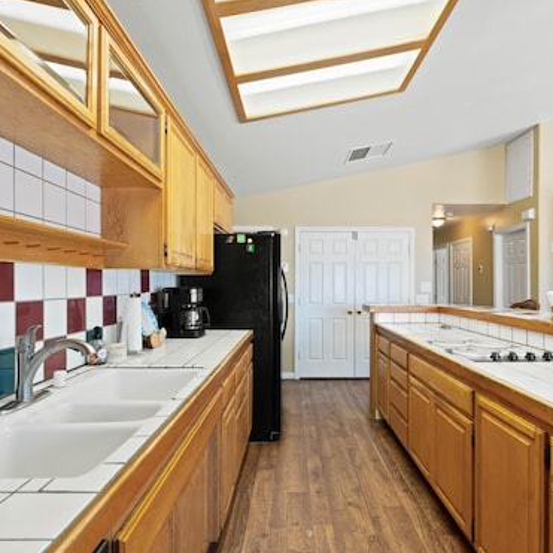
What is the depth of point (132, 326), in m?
2.139
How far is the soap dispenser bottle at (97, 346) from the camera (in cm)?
191.5
